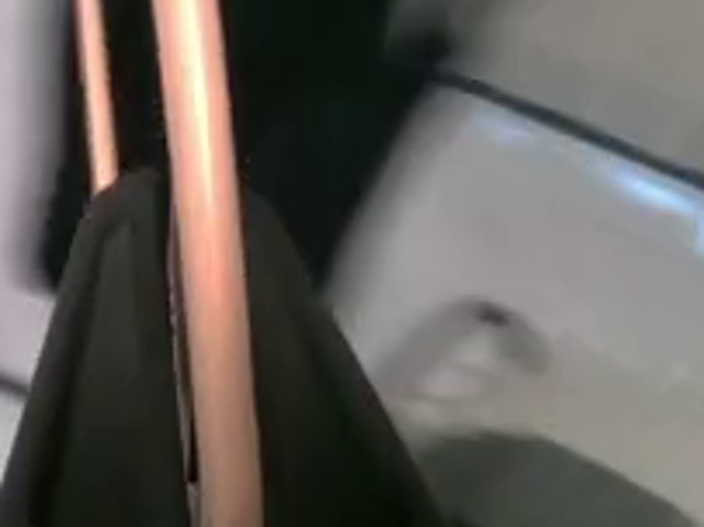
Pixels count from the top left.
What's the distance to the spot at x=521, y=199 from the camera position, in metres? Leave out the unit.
1.541
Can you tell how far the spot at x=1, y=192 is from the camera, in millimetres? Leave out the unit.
1298
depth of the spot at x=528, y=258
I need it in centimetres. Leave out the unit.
149.1
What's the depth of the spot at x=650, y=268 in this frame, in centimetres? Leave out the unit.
154.2
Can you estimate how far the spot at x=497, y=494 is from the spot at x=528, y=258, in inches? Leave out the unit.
19.5
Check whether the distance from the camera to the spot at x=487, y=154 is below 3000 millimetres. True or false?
True
